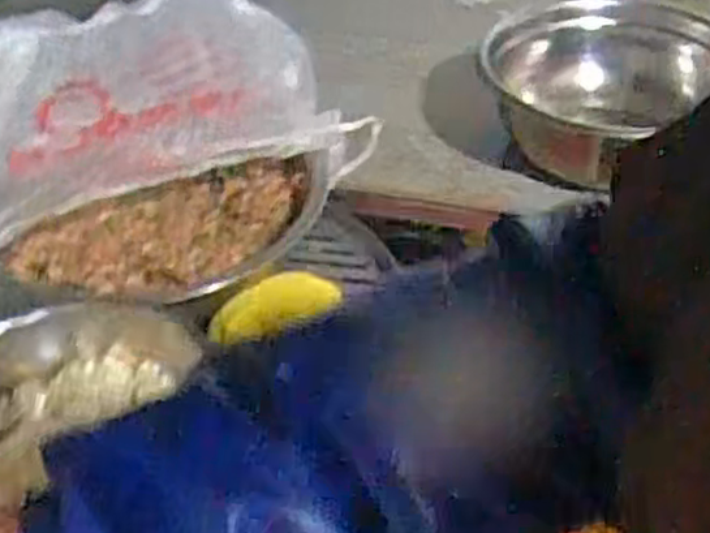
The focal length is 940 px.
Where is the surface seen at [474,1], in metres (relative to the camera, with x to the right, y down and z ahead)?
(0.182, -0.401, 1.402)

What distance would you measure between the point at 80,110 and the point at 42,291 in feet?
0.576

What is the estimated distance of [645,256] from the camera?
0.313 metres

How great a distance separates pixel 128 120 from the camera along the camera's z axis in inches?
29.92

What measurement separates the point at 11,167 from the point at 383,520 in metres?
0.528

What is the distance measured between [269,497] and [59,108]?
583mm

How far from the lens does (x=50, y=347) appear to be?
741 mm

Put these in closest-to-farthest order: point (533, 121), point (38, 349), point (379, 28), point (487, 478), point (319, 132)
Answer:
point (487, 478)
point (38, 349)
point (319, 132)
point (533, 121)
point (379, 28)

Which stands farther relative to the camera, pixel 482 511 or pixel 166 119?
pixel 166 119

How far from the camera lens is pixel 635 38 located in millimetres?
1129

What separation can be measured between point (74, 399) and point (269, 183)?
263 millimetres

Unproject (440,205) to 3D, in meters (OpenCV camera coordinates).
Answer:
(0.096, -0.068, 1.033)

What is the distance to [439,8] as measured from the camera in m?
1.383

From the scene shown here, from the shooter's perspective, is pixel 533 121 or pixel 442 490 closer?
pixel 442 490

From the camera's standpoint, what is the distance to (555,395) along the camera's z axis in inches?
13.45

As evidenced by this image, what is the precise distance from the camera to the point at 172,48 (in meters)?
0.853

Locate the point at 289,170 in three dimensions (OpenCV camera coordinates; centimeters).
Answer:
(-5.7, -8.6, 84.7)

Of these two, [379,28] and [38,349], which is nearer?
[38,349]

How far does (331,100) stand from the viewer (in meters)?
1.254

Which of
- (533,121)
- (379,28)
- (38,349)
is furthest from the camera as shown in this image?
(379,28)

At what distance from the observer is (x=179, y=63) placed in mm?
857

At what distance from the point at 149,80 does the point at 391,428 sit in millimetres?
600

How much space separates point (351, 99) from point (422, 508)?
0.960 m
